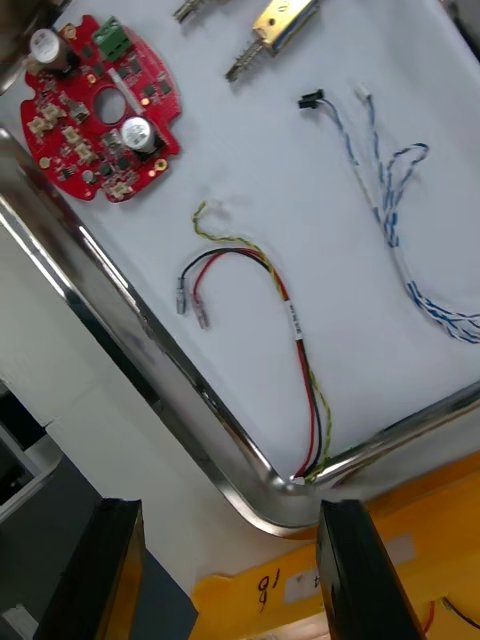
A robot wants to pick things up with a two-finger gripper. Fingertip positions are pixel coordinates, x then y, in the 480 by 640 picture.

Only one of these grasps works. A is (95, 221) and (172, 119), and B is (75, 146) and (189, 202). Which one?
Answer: A

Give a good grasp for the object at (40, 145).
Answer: [[58, 31], [78, 207]]

